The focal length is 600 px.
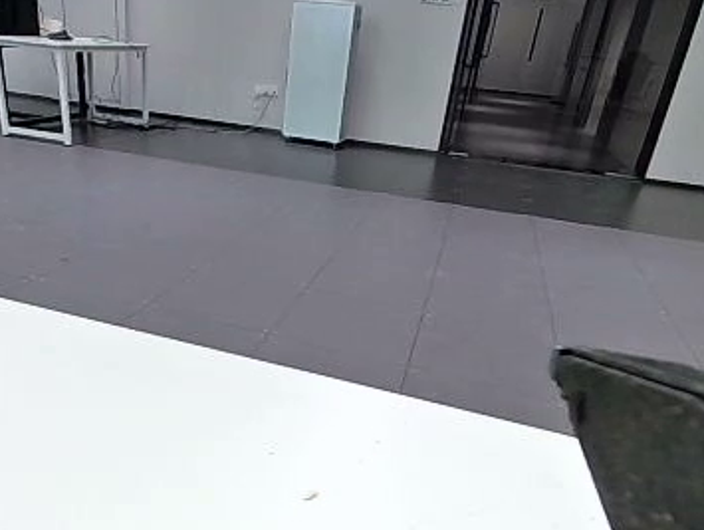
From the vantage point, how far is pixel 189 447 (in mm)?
355

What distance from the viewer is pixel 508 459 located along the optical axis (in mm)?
388

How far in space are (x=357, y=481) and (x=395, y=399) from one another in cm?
10.3

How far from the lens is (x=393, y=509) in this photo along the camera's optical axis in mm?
327

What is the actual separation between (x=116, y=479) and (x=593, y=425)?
0.302m

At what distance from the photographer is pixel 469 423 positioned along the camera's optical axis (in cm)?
42.3

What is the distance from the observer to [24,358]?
1.410ft

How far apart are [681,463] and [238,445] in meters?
0.324

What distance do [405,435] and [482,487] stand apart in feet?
0.206

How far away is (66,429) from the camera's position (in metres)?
0.353

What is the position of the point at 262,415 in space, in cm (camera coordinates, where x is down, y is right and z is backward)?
(10.3, -6.1, -39.7)

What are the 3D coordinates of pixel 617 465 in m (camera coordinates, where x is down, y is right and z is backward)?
(0.027, 0.035, -0.081)

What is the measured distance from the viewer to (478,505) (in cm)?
34.0

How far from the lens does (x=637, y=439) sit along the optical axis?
0.256 ft

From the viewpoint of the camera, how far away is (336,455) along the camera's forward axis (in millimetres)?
366

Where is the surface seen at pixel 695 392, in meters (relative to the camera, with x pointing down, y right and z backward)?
(0.015, 0.039, -0.072)
